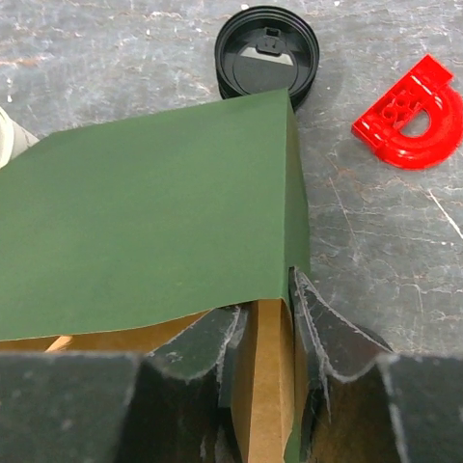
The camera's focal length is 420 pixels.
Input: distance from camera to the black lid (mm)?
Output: 377 mm.
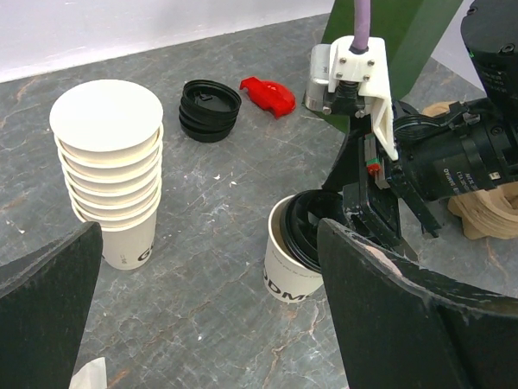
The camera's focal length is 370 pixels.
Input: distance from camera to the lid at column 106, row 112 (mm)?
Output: 301 mm.
